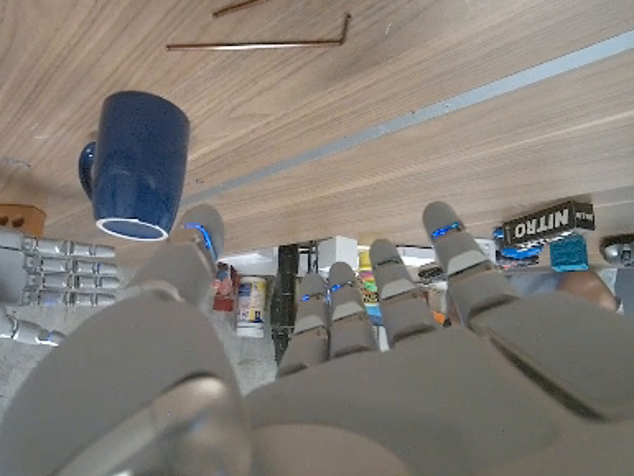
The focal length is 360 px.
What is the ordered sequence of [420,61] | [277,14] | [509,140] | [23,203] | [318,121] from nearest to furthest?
1. [277,14]
2. [420,61]
3. [318,121]
4. [509,140]
5. [23,203]

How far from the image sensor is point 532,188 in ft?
1.65

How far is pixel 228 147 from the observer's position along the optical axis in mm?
390

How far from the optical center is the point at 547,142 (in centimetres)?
40.3

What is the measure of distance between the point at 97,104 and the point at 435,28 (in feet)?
0.92

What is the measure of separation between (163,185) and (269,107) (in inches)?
4.45

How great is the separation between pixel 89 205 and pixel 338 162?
41.0cm

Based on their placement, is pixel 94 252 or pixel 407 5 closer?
pixel 407 5

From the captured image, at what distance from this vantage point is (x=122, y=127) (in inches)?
11.49

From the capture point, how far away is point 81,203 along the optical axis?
1.761ft

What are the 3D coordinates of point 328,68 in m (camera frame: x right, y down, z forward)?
(0.005, -0.117, 0.289)

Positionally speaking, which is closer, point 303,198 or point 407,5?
point 407,5

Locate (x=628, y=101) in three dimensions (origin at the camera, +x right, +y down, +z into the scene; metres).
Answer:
(0.239, -0.098, 0.345)

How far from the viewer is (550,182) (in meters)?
0.49

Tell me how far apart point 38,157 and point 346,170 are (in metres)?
0.37

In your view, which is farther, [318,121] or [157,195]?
[318,121]

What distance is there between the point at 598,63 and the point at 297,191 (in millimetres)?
304

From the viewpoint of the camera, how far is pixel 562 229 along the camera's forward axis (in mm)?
675

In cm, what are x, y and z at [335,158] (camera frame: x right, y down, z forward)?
(1.6, -8.0, 41.9)

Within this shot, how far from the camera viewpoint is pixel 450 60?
0.951 ft

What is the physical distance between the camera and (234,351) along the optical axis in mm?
1372

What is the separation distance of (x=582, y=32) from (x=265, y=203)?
0.37 meters

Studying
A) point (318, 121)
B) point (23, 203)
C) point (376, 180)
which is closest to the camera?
point (318, 121)
